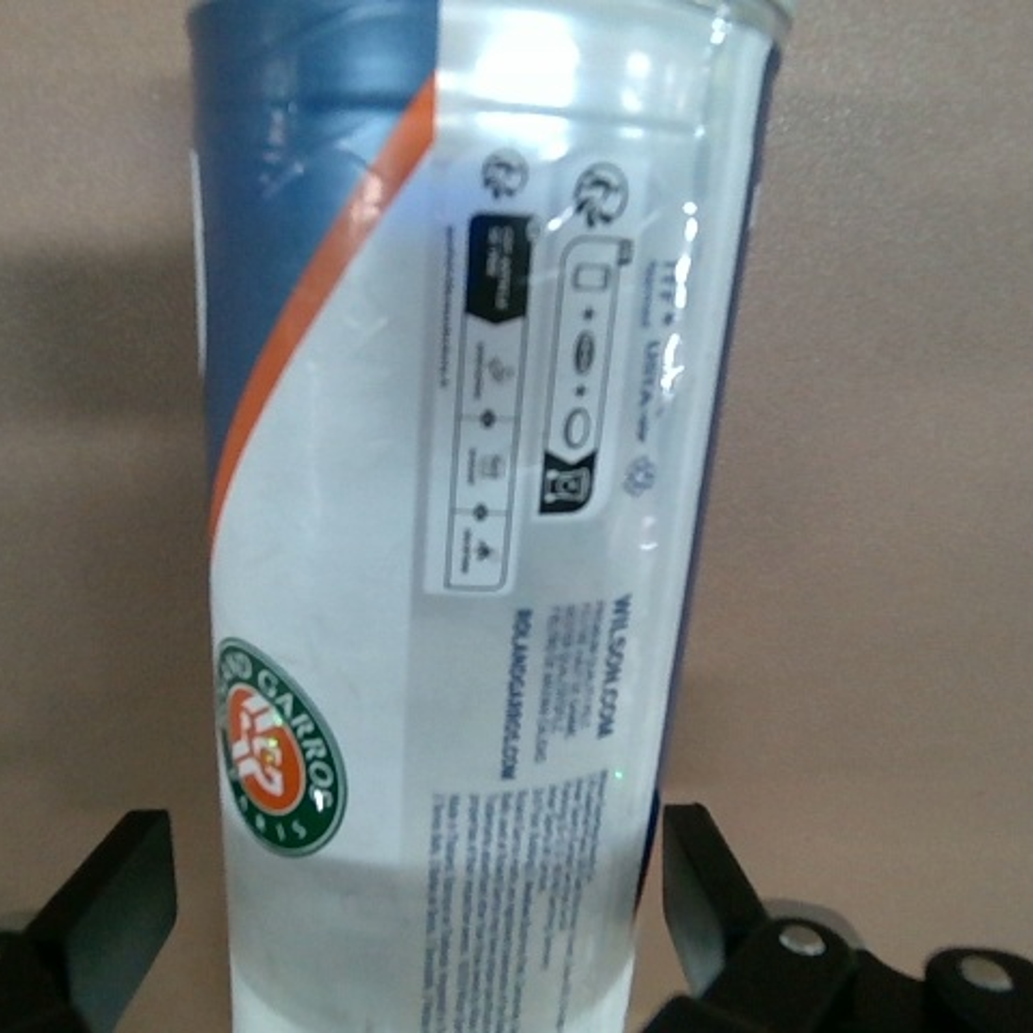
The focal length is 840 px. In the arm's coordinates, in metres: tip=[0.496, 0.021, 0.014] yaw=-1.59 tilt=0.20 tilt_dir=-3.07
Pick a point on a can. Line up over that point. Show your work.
Can: at (476, 205)
Spot straight below the gripper: (421, 763)
Gap right in the picture ≈ 0.011 m
Gap up in the picture ≈ 0.112 m
Picture right, in the arm's axes = (cos(yaw), sin(yaw)) = (cos(-1.59), sin(-1.59)) = (-0.019, -1.000)
Picture up, in the arm's axes = (-sin(yaw), cos(yaw)) = (1.000, -0.019)
Move = gap right * picture right + gap up * picture up = 0.011 * (-0.019, -1.000) + 0.112 * (1.000, -0.019) = (0.112, -0.013) m
New position = tip + move = (0.496, 0.021) + (0.112, -0.013) = (0.608, 0.008) m
Length of the move = sqrt(0.112^2 + (-0.013)^2) = 0.113 m
Lined up to begin with (within 0.02 m)? 0.113 >= 0.02, so no
